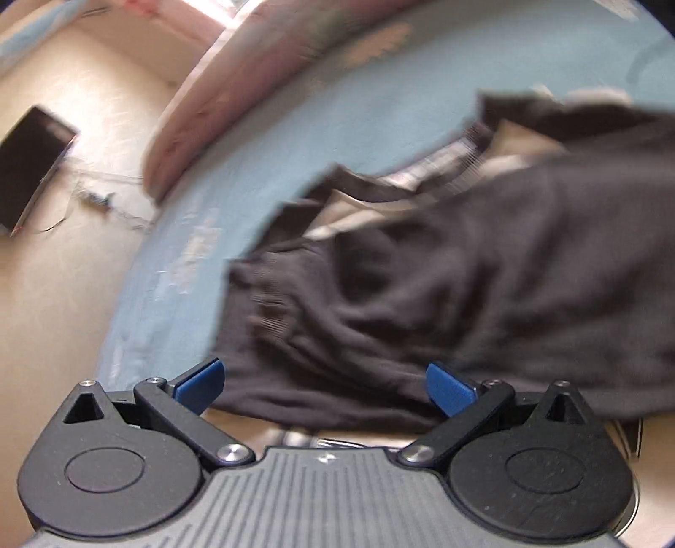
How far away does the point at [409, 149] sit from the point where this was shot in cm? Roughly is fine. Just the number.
24
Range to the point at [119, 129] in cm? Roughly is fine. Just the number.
153
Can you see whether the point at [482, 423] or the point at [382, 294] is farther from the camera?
point at [382, 294]
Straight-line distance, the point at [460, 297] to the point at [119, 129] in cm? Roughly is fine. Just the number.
225
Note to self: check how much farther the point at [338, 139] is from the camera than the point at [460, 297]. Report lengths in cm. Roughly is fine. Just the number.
19
